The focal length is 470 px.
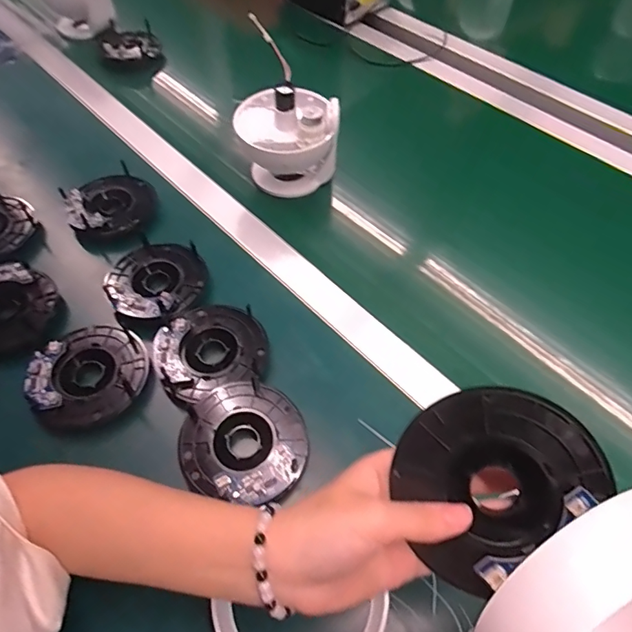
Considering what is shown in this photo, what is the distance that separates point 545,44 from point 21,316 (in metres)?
1.859

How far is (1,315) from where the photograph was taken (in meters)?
0.455

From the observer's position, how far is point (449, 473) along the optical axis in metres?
0.238

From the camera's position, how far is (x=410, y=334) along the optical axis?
28.15 inches

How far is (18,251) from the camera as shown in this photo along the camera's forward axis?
505mm

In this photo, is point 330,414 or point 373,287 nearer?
point 330,414

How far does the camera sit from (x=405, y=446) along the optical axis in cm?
24.7

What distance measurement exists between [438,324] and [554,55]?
1458 millimetres

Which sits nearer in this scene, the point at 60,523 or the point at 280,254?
the point at 60,523

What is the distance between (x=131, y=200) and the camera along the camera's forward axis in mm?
544

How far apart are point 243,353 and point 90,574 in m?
0.207

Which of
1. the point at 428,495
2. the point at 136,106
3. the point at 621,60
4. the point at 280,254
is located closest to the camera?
the point at 428,495

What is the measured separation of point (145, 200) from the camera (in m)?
0.537

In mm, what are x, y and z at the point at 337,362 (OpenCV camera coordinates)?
(21, 44, 446)

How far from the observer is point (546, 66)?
5.551 ft

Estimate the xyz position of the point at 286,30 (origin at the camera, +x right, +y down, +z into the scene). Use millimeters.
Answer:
(-56, -547, 904)

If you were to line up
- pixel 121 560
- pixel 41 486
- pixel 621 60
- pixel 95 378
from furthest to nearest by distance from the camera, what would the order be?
pixel 621 60
pixel 95 378
pixel 41 486
pixel 121 560

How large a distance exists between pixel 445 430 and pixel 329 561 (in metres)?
0.086

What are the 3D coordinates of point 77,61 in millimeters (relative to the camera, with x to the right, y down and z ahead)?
(-413, -439, 807)

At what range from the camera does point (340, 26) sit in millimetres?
828

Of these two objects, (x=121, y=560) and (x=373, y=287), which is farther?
(x=373, y=287)

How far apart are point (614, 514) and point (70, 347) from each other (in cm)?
42.8

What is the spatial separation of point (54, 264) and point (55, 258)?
0.011m
